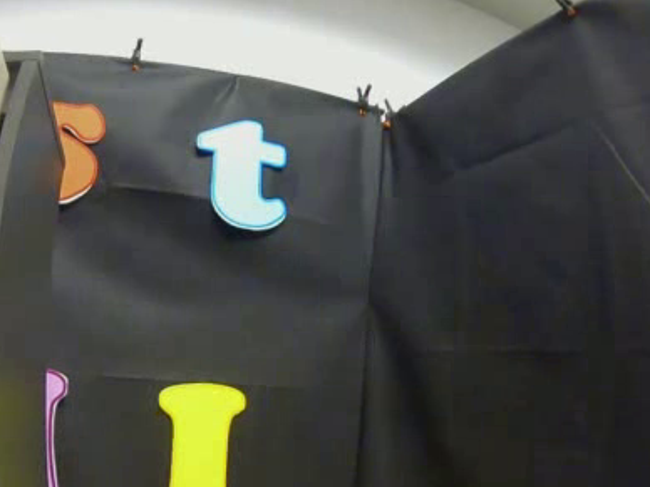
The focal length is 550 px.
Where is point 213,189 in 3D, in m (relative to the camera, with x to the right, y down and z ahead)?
(-0.225, -0.132, 1.101)

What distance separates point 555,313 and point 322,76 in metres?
1.022

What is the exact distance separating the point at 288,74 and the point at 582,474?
1.247 metres

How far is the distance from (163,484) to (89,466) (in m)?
0.149

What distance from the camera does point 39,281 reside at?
0.583 metres

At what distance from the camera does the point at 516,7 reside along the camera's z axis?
7.619ft

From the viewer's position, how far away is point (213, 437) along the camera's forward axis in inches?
37.27

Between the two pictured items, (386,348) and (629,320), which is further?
(386,348)

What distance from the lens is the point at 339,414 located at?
1093 mm

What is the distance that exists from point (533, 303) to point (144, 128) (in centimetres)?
83.5

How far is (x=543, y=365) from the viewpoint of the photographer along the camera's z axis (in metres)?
0.741

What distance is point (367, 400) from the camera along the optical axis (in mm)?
1113

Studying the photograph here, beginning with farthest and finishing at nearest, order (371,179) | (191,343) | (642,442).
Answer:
(371,179) > (191,343) > (642,442)

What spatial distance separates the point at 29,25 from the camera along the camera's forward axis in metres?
1.072

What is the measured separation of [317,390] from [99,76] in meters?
0.909

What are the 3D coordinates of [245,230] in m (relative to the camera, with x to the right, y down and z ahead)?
(-0.163, -0.034, 1.121)

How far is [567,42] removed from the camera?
0.827 meters

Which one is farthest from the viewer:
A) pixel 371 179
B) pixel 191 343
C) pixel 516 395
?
pixel 371 179

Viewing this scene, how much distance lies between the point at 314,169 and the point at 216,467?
30.75 inches

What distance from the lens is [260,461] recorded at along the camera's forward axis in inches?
38.50

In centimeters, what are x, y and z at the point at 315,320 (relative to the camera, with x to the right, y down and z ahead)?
(-1.9, 18.5, 113.6)

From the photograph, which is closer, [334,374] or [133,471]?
[133,471]
